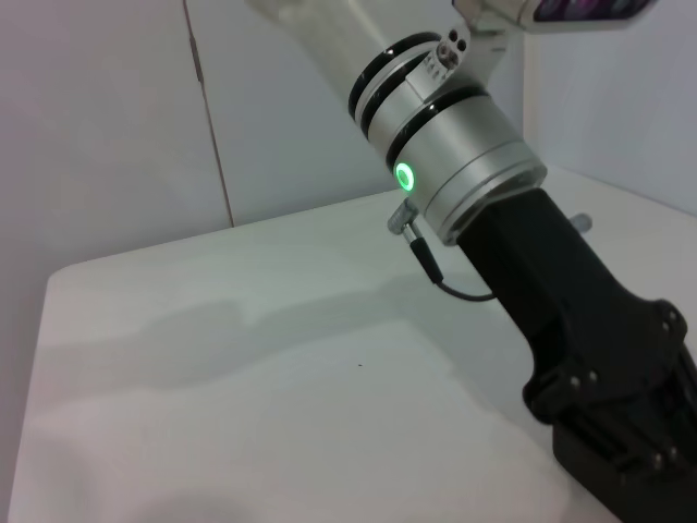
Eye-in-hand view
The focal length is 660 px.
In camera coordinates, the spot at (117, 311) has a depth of 582 mm.
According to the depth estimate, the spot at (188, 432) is 424 mm from the camera.
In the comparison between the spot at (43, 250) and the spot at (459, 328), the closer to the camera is the spot at (459, 328).
